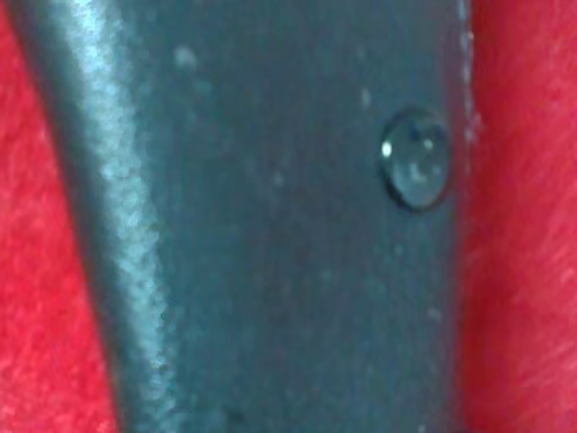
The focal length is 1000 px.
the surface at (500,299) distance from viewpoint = 19.7 cm
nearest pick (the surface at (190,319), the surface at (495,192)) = The surface at (190,319)
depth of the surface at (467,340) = 19.7 cm
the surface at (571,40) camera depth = 19.5 cm
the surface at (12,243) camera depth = 18.9 cm
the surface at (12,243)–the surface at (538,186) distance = 10.2 cm
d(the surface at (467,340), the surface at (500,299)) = 1.0 cm
